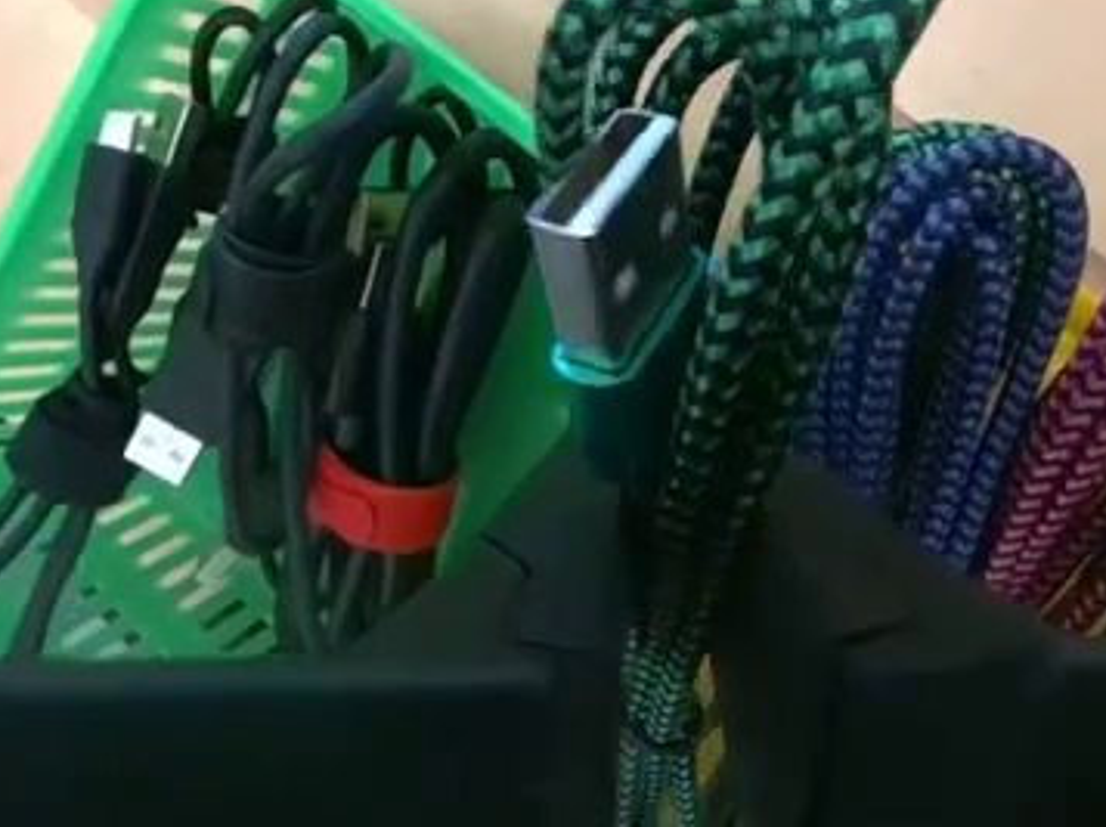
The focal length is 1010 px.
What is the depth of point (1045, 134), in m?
0.171
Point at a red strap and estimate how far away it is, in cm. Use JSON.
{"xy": [388, 518], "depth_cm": 18.0}
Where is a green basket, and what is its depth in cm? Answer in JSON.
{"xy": [168, 596], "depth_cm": 22.8}
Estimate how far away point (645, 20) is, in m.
0.075
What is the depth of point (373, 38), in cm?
15.7
